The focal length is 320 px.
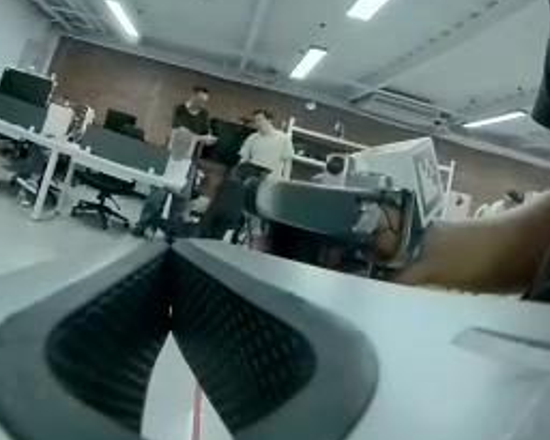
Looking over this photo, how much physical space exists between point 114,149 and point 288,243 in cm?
273.6

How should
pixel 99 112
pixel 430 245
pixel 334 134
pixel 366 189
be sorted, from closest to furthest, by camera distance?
pixel 366 189, pixel 430 245, pixel 99 112, pixel 334 134

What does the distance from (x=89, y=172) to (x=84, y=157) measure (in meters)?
0.734

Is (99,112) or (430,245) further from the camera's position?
(99,112)

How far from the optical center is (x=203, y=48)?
4187 mm

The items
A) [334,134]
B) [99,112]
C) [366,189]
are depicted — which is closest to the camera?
[366,189]

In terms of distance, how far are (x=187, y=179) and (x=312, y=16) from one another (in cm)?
235.3

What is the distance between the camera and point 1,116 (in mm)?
2269

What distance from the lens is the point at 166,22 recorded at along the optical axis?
386.7cm

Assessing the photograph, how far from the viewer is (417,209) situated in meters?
0.305

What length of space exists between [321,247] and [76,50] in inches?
212.54

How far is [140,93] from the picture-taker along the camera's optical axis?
4312 mm

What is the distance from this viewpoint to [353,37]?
12.176ft

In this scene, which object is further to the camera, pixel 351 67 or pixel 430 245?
pixel 351 67

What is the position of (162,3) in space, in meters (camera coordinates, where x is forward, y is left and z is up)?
(3.382, 1.373, 2.766)

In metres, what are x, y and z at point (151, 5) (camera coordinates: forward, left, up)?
(3.490, 1.581, 2.844)

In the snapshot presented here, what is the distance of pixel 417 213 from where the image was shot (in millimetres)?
306

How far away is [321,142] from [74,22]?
4.344 meters

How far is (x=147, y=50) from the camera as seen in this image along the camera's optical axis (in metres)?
4.168

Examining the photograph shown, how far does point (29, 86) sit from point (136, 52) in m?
2.296

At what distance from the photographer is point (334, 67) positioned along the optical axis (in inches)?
182.50

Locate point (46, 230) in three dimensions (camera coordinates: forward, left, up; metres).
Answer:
(2.514, 1.951, -0.238)
